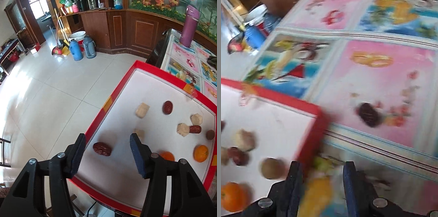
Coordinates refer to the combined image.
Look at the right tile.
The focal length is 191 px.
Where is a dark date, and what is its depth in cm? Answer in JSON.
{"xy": [367, 113], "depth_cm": 17.9}
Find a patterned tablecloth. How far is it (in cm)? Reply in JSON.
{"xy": [389, 97], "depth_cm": 19.3}
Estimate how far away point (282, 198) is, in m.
0.081
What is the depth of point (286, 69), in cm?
27.6
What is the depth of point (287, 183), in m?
0.093
